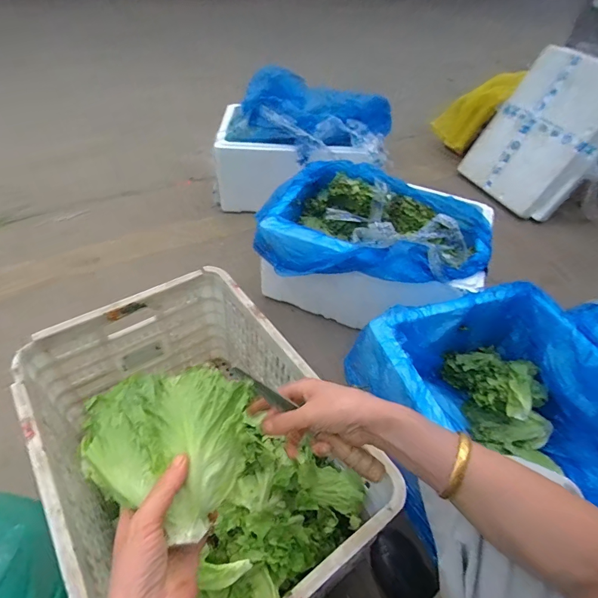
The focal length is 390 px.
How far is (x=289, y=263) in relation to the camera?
1.09 meters

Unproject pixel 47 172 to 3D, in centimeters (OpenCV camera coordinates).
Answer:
(-131.1, -66.1, 201.6)

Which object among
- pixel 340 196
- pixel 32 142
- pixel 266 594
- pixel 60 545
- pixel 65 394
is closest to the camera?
pixel 60 545

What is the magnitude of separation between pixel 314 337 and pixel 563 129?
4.518 ft

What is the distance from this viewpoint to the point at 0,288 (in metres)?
1.36

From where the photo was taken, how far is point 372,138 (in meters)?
1.52

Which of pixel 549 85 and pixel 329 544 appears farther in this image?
pixel 549 85

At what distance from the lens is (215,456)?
0.36 meters

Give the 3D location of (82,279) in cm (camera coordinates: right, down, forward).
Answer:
(-67.8, -6.2, 120.9)

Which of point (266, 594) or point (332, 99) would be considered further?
point (332, 99)

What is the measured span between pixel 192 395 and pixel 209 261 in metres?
1.02

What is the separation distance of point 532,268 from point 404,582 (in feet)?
3.90

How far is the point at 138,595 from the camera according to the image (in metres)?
0.27

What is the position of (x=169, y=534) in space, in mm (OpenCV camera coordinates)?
(-108, 196, 321)

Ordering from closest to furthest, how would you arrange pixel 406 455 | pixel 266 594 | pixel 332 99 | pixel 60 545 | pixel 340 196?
pixel 406 455
pixel 60 545
pixel 266 594
pixel 340 196
pixel 332 99

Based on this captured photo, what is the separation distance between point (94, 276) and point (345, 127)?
1017 mm

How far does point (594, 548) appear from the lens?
311 millimetres

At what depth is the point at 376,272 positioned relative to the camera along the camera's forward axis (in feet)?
3.26

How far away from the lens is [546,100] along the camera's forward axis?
1714mm

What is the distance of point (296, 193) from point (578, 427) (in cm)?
96.9

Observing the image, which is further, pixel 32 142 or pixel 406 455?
pixel 32 142

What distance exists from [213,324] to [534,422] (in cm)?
80.5

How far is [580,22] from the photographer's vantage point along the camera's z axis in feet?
5.45
